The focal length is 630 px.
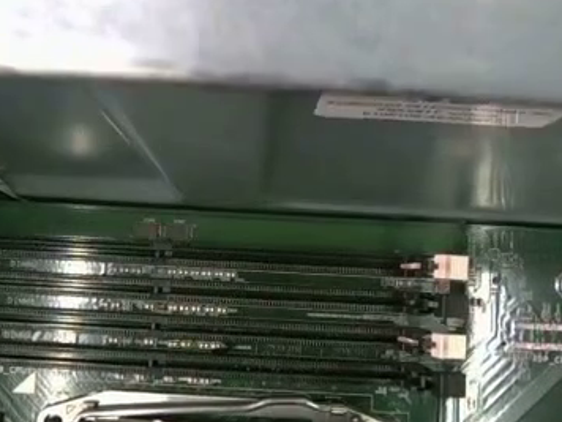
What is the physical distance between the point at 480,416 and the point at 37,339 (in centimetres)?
12.8

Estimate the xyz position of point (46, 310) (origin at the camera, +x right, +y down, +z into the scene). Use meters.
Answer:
(-0.067, 0.028, 0.175)

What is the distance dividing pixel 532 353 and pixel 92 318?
0.13 metres

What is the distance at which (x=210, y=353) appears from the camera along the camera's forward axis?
0.579ft

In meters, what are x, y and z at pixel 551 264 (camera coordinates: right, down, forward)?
(0.079, 0.016, 0.186)

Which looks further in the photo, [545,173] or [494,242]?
[494,242]

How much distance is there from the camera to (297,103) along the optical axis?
7.8cm

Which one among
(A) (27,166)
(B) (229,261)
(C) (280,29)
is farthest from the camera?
(B) (229,261)

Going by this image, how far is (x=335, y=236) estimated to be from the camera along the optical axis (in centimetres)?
18.1

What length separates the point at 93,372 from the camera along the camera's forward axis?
17.4 centimetres

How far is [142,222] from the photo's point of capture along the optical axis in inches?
7.05

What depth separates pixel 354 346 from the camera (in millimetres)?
179

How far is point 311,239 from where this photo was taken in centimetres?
18.1

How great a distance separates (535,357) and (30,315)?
14.5 centimetres

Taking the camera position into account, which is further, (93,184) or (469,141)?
(93,184)

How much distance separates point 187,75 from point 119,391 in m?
0.16

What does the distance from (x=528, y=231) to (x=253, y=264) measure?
81 millimetres

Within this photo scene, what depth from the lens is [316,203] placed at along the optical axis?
17.2cm

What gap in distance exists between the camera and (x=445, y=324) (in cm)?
16.6

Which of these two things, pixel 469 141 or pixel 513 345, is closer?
pixel 469 141

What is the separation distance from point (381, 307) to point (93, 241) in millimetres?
84

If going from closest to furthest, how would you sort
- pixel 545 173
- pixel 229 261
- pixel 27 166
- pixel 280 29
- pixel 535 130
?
pixel 280 29, pixel 535 130, pixel 545 173, pixel 27 166, pixel 229 261

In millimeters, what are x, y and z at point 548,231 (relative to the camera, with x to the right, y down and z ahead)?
(78, 6, 187)
